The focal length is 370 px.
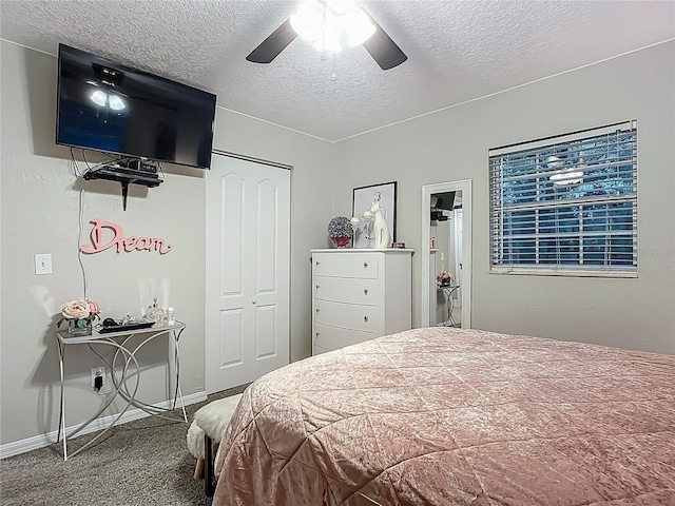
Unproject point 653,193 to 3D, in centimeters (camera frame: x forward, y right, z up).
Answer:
(234, 197, 37)

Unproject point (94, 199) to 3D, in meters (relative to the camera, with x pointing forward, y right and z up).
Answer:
(2.66, -1.72, 0.38)

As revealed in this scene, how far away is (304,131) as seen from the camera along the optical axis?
4008 millimetres

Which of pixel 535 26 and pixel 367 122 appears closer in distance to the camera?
pixel 535 26

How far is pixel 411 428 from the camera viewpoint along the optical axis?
1.04m

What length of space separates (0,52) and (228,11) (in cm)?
150

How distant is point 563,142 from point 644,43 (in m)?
0.69

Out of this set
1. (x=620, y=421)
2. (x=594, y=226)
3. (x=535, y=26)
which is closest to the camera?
(x=620, y=421)

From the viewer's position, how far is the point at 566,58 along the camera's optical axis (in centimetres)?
250

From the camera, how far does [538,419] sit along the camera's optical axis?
109 centimetres

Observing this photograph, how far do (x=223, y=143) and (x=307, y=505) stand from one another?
3.04 m

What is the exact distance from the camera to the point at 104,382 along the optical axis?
8.85 feet

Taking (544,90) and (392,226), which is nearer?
(544,90)

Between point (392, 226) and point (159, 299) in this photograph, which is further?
point (392, 226)

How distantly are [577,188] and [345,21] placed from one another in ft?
6.58

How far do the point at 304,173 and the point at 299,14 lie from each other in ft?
7.87

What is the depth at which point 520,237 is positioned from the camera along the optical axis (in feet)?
9.68

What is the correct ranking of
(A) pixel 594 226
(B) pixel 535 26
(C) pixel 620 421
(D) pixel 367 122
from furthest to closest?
1. (D) pixel 367 122
2. (A) pixel 594 226
3. (B) pixel 535 26
4. (C) pixel 620 421

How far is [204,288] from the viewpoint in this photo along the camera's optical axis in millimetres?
3275

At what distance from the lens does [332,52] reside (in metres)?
2.41

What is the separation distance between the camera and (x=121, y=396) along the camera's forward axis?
277cm

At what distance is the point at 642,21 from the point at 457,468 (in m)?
2.61

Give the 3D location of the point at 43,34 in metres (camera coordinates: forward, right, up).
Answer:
(2.25, -1.76, 1.31)
